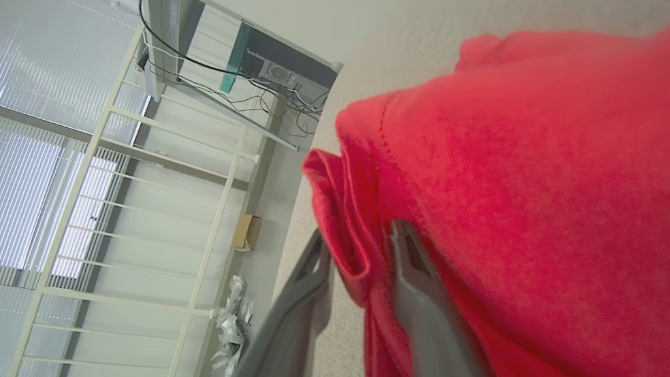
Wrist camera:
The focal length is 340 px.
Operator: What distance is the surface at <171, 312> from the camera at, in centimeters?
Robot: 220.7 centimeters
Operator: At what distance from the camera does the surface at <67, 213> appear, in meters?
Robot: 2.001 meters
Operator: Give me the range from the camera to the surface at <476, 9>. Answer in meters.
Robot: 0.244 meters
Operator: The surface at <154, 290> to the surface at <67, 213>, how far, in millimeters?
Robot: 657 millimeters
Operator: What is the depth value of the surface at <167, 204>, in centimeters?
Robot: 223.3 centimeters
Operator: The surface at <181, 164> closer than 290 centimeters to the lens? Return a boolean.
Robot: true
